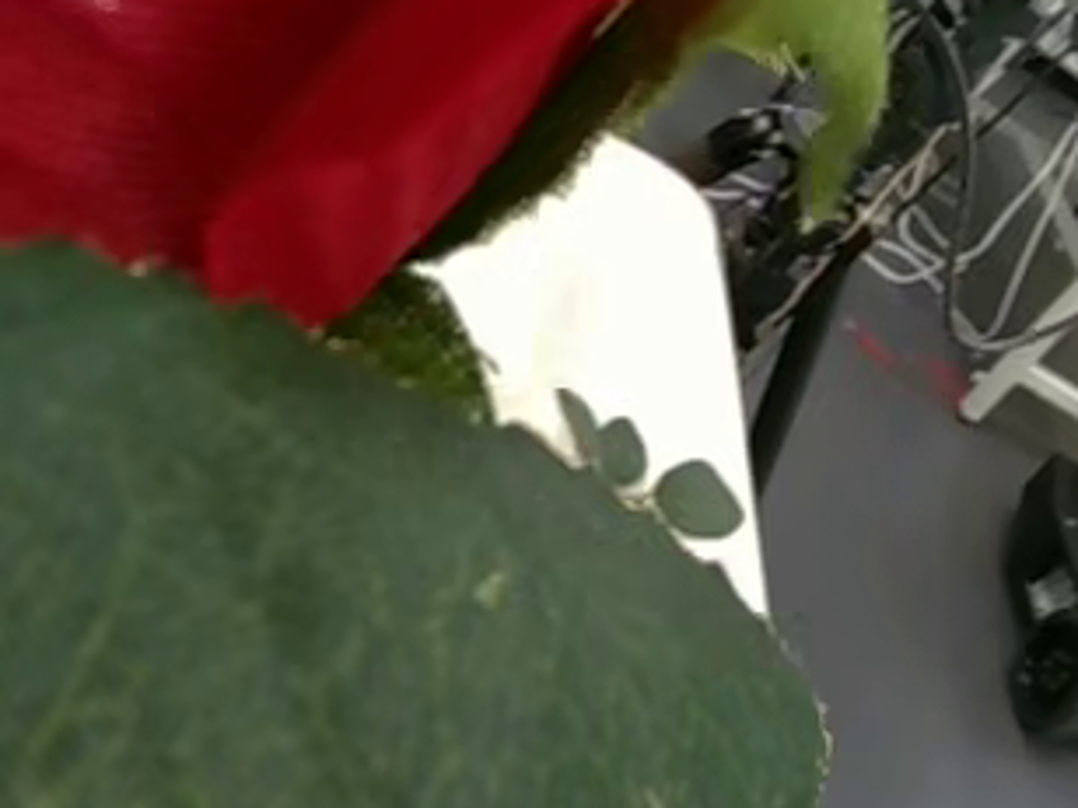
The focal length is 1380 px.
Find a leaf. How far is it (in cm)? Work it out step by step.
Position in the image: (687, 494)
Edges: (672, 469), (721, 537)
Size in the image = sqrt((721 - 672)**2 + (537 - 469)**2) = 84 px
True size ~ 4.5 cm
Distance from the camera = focal length * true size / size in the image = 1380 * 4.5 / 84 = 73.9 cm
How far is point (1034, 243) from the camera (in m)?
3.568
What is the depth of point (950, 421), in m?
2.821
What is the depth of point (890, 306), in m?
3.103
